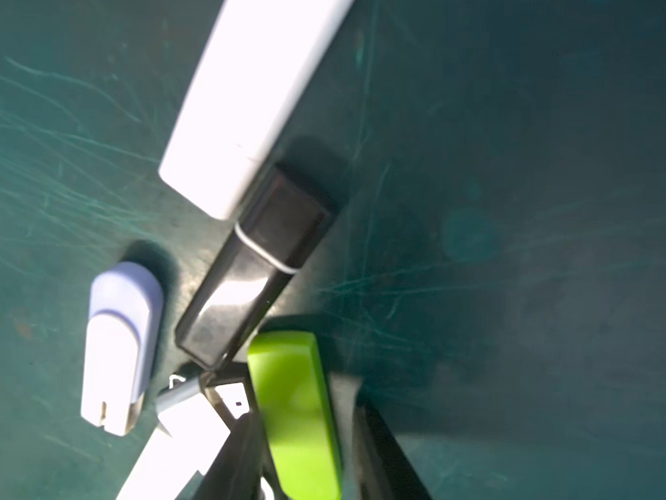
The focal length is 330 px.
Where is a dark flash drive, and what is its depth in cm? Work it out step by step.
Position in the image: (280, 229)
Endpoints: (218, 253), (279, 293)
Size in pixels = √((279 − 218)² + (293 − 253)²) = 73 px
Physical size ≈ 1.8 cm
Depth = focal length × physical size ÷ size in pixels = 330 × 1.8 ÷ 73 = 8.1 cm
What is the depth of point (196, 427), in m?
0.101
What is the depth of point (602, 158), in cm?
6.5
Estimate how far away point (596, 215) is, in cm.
6.8
